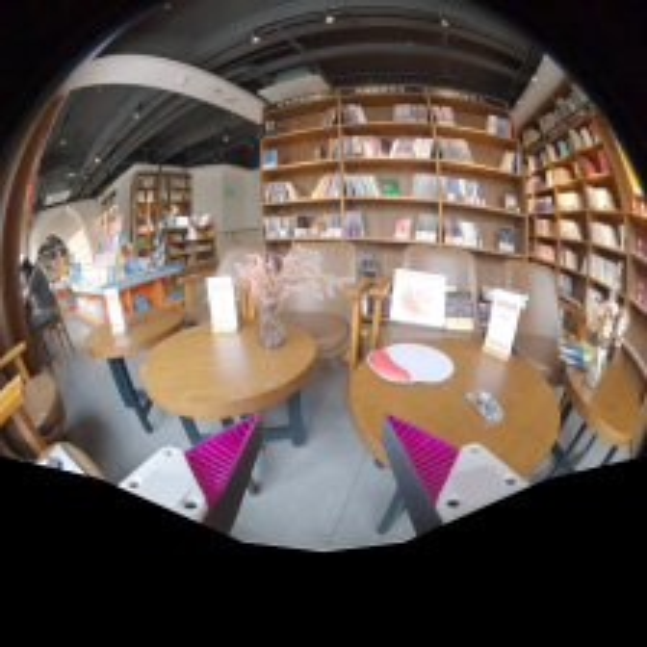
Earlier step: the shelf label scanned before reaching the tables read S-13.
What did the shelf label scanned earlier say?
The shelf label read S-13.
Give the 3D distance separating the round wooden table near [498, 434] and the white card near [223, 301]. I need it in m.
roughly 0.97 m
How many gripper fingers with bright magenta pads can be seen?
Two
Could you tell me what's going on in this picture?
A gripper with two magenta-lined fingers reaches toward round wooden tables in what looks like a bookshop seating area, with tall shelves of books behind.
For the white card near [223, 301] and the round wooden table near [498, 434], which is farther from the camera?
the white card
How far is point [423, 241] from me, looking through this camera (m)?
roughly 2.06 m
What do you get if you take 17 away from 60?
Taking 17 away from 60 leaves 43.
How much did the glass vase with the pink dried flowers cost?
Can't tell from a photo
